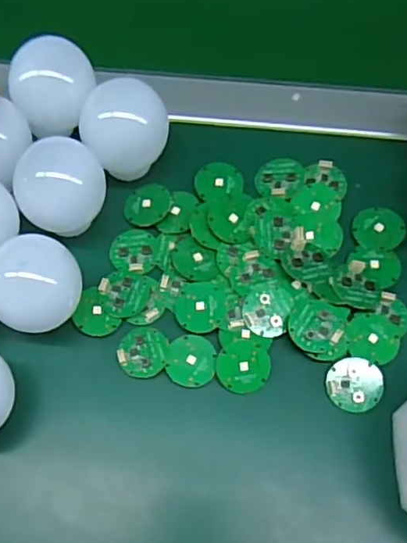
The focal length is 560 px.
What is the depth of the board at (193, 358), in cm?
37.3
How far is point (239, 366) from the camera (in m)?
0.368
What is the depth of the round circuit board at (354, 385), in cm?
36.4
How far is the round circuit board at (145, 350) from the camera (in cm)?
37.8
